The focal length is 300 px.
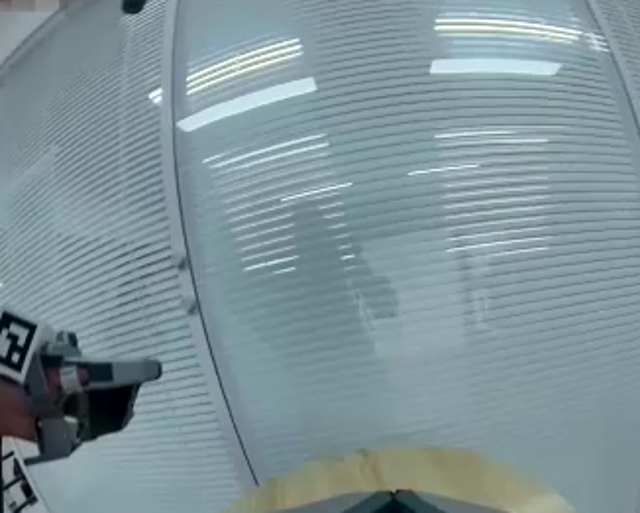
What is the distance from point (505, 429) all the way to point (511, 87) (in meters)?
0.733

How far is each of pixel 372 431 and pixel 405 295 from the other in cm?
29.1

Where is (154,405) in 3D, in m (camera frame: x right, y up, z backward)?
(-0.431, -0.337, -0.653)

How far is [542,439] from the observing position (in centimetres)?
43.1

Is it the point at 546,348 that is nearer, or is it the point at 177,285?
the point at 546,348

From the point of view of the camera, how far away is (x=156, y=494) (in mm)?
650

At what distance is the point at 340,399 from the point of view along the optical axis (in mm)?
547

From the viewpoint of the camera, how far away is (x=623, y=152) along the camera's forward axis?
18.08 inches

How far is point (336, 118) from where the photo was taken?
60.6 cm

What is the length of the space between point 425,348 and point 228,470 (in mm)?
556

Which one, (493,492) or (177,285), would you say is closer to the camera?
(493,492)

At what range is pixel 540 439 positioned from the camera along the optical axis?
43.2 centimetres

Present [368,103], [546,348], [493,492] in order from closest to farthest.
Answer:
[493,492]
[546,348]
[368,103]

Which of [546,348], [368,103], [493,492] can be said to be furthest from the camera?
[368,103]

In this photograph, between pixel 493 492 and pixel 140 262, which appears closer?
pixel 493 492

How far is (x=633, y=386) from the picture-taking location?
1.270ft

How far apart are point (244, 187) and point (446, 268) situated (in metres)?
0.432

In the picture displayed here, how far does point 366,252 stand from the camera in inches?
22.18

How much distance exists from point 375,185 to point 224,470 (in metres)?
0.728

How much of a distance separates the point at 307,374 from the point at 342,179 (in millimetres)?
388

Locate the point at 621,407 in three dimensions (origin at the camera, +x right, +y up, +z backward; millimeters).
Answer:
(681, -301, -388)

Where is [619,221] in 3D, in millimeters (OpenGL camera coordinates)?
(613, 127, -448)

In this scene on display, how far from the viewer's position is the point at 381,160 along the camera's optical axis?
57.6 cm
